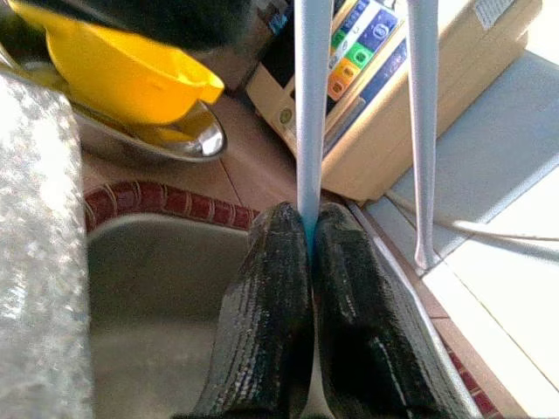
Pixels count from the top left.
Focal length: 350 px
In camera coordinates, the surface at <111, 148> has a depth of 20 cm.
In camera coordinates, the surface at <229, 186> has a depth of 30 cm.
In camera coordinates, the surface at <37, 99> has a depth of 16 cm.
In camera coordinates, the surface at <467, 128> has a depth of 44 cm.
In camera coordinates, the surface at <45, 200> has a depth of 13 cm.
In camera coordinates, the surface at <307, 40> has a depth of 7 cm.
